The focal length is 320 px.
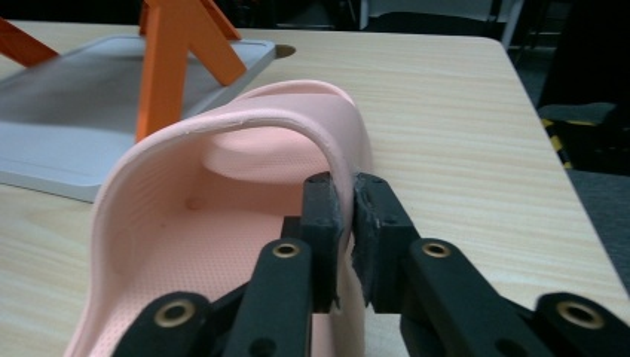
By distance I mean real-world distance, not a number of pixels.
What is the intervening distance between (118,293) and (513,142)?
23.7cm

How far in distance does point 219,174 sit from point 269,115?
4.23 inches

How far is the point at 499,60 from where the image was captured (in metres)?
0.32

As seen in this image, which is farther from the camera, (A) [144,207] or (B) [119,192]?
(A) [144,207]

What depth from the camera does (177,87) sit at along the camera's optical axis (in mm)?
213

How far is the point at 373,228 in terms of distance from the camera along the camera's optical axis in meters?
0.07

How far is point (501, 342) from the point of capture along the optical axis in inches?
1.85

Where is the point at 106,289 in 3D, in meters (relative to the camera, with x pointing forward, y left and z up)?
(0.103, 0.067, -0.036)

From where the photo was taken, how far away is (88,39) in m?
0.44

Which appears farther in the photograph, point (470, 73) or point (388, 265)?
point (470, 73)

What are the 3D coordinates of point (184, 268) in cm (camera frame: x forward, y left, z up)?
(13.6, 5.5, -3.8)

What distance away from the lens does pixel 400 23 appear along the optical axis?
1141 millimetres

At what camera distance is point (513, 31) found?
1629 mm

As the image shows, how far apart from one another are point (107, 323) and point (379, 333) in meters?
0.10

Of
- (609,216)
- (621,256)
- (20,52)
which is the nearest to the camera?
(20,52)

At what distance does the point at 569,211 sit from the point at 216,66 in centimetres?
25.1

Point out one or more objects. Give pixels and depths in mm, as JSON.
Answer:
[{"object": "strap", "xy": [327, 140], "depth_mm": 85}]

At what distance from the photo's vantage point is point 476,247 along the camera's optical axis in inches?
6.02
